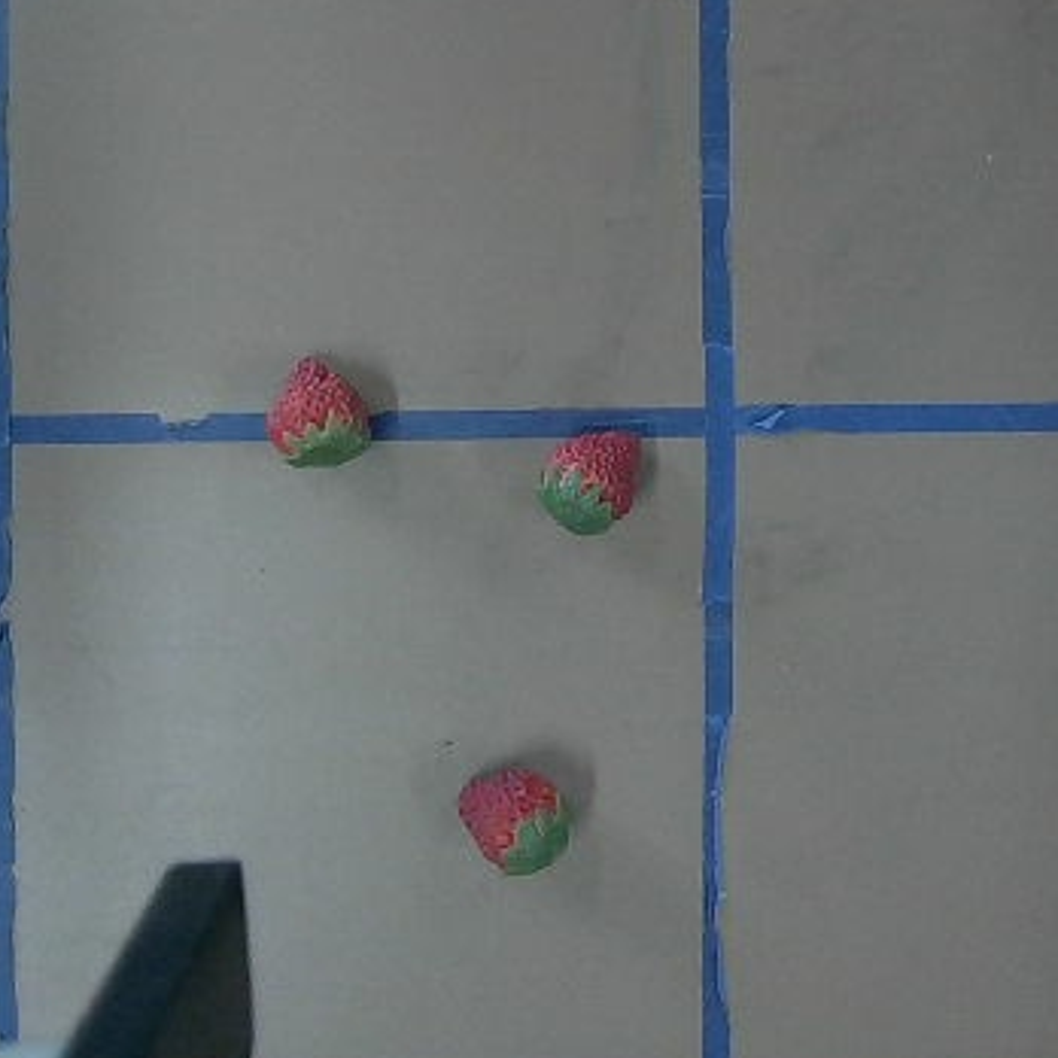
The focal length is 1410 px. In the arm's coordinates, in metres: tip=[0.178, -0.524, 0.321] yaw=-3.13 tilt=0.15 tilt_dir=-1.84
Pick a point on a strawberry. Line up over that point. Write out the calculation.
Strawberry: pixel (512, 813)
Going straight down, the gripper lands at: (568, 589)
Gap right in the picture ~ -0.021 m
Gap up in the picture ~ -0.070 m
Picture right, in the arm's axes = (cos(yaw), sin(yaw)) = (cos(-3.13), sin(-3.13)) = (-1.000, -0.012)
Picture up, in the arm's axes = (-sin(yaw), cos(yaw)) = (0.012, -1.000)
Move = gap right * picture right + gap up * picture up = -0.021 * (-1.000, -0.012) + (-0.070) * (0.012, -1.000) = (0.020, 0.070) m
Goal = tip + move = (0.178, -0.524) + (0.020, 0.070) = (0.198, -0.454) m
Distance to move = sqrt(0.020**2 + 0.070**2) = 0.073 m
Lined up already (within 0.02 m)? 0.073 >= 0.02, so no
